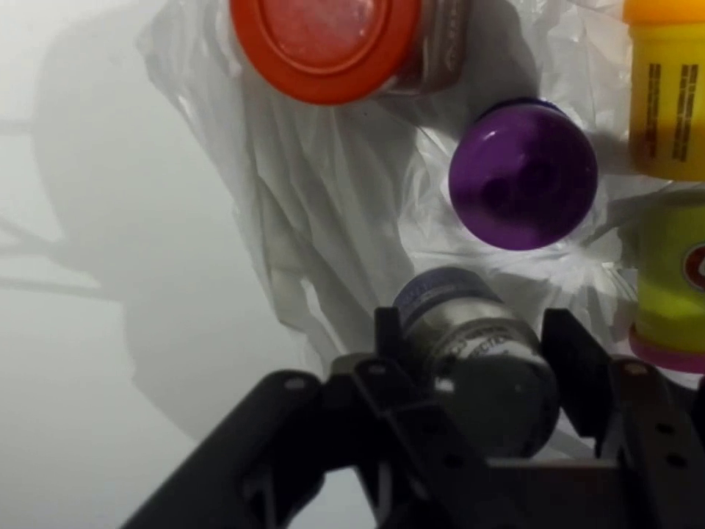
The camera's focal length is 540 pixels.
the small labelled jar at pixel (481,359) distance from lens ... 13.5 centimeters.
camera proximity pixel (23,325) vs the purple container at pixel (523,177) ... The purple container at pixel (523,177).
distance between pixel (23,325) and the small labelled jar at pixel (481,359) ... 31.6 centimeters.
camera depth of pixel (471,436) ... 13.7 centimeters.
measured depth of pixel (77,173) ... 28.8 centimeters.
lens-to-pixel (587,319) distance ... 23.1 centimeters.
real distance the purple container at pixel (523,177) to pixel (692,317) ... 8.2 centimeters.
